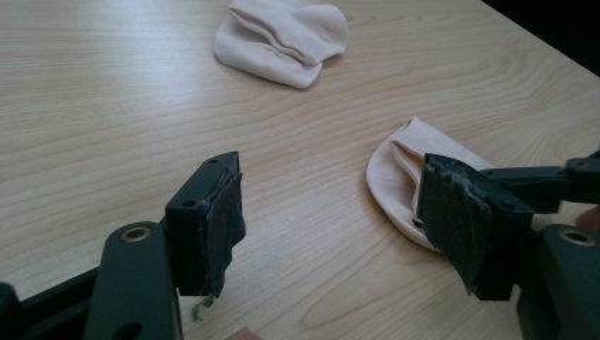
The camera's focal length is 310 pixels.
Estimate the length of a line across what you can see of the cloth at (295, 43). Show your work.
Actual size ≈ 10.4 cm
Endpoints: (216, 37), (344, 48)
Size in pixels = sqrt((344 - 216)^2 + (48 - 37)^2) = 128 px
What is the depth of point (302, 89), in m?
0.22
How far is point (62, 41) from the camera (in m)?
0.18
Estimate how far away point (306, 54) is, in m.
0.23
